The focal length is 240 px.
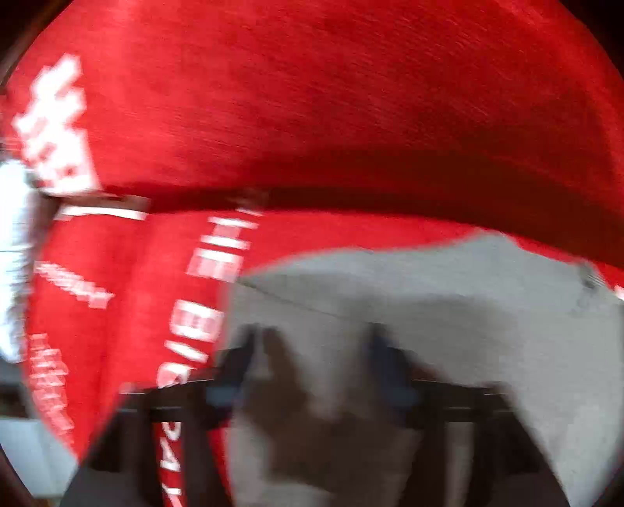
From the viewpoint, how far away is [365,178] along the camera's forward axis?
132mm

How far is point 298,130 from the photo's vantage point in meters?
0.106

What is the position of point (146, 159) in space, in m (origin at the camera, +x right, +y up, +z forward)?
(-0.134, 0.085, 0.145)

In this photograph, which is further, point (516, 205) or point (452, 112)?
point (516, 205)

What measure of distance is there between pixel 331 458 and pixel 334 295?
10.0 centimetres

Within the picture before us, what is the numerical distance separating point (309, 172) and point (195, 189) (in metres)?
0.105

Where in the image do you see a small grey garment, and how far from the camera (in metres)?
[429, 293], 0.138 metres

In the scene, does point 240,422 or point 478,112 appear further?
point 240,422

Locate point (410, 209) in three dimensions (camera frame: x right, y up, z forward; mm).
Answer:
(68, 39, 158)

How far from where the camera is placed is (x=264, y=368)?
13.1 cm

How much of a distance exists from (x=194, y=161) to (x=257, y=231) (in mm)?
80

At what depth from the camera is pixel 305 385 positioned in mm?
125

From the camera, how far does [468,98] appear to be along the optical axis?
0.063 meters

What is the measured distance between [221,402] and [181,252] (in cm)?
18.1

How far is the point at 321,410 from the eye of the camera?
0.387 ft

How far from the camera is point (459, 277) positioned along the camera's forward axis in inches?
5.44

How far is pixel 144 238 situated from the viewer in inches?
9.85

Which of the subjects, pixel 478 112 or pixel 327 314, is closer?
pixel 478 112
